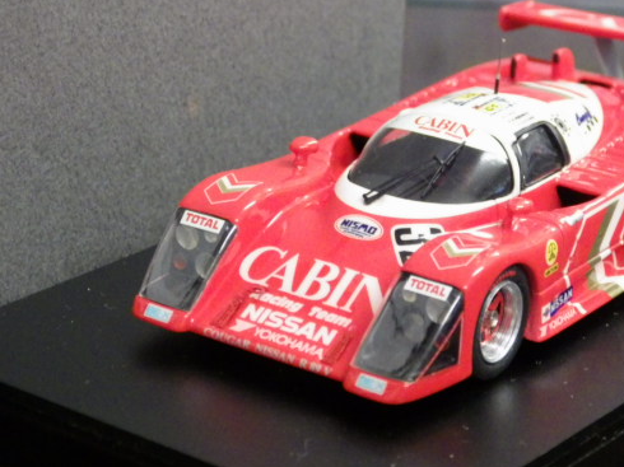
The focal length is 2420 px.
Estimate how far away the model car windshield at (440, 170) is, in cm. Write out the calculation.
Edge pixels: (348, 172), (512, 172)
Real size ~ 2.2 cm
Size in the image = 512 - 348 = 164 px
Depth = focal length * real size / size in the image = 2420 * 2.2 / 164 = 32.5 cm
